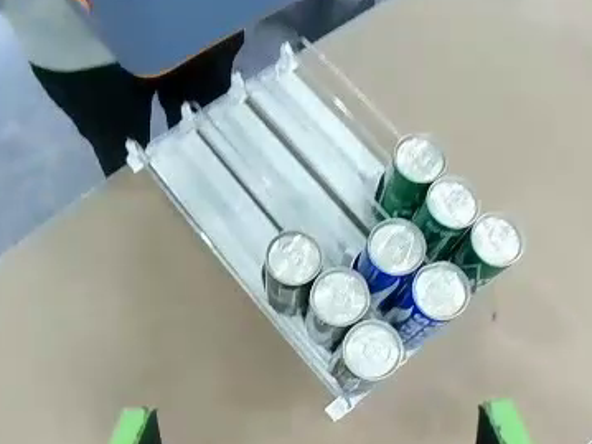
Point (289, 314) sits 599 mm from the camera.
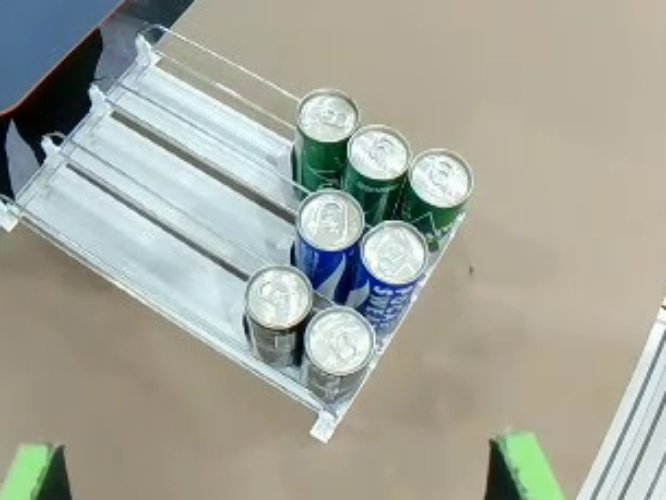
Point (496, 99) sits 819 mm from the camera.
